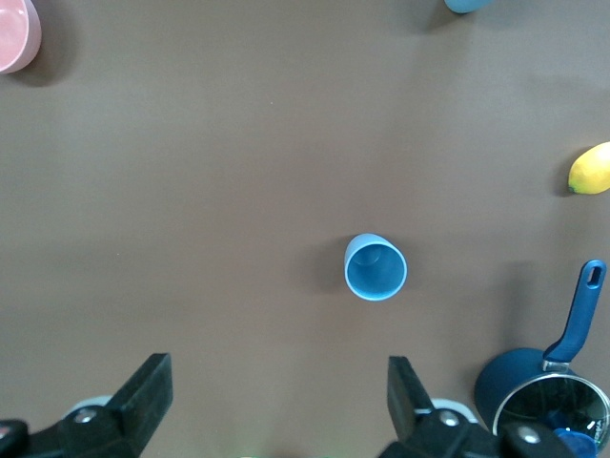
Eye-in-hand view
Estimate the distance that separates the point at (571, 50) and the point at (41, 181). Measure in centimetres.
79.2 centimeters
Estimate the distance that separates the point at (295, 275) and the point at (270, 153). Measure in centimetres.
19.1 centimeters
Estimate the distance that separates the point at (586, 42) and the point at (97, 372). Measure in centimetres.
90.3 centimeters
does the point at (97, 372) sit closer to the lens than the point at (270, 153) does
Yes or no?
no
